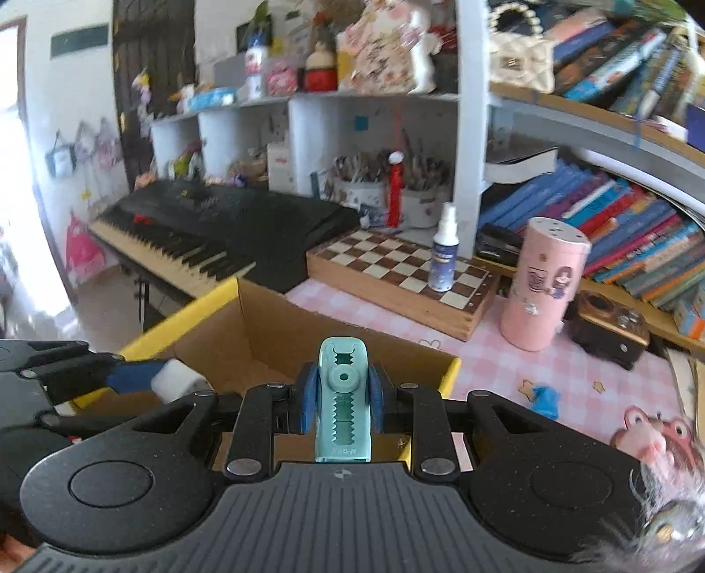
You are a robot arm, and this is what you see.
1. Between pixel column 421, row 276 and the teal correction-tape dispenser at pixel column 343, row 403, which is nearer the lens?
The teal correction-tape dispenser at pixel column 343, row 403.
2. Depth estimate for pixel column 109, row 108, please. I need it in cm.
161.6 cm.
3. What's the range from the camera to pixel column 213, row 65 in cm?
101.7 cm.
4. quick check: pixel column 525, row 155 or pixel column 94, row 375 closer to cam?
Pixel column 94, row 375.
5. Say which is more distant from the camera: pixel column 335, row 207 or pixel column 304, row 384.
Pixel column 335, row 207.
